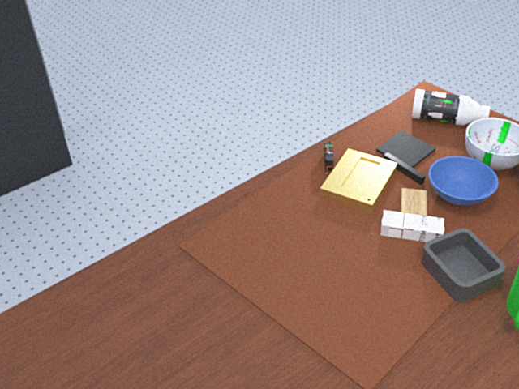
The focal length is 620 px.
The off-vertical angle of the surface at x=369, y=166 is 90 deg.
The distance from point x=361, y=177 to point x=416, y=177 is 9.6 cm.
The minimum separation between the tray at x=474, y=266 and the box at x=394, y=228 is 0.8 cm.
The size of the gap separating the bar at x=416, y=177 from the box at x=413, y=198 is 3.5 cm.
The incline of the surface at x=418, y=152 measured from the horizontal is 0 deg.
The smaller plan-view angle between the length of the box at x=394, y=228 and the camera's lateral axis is 14 deg.
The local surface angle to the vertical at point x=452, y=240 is 1 deg.
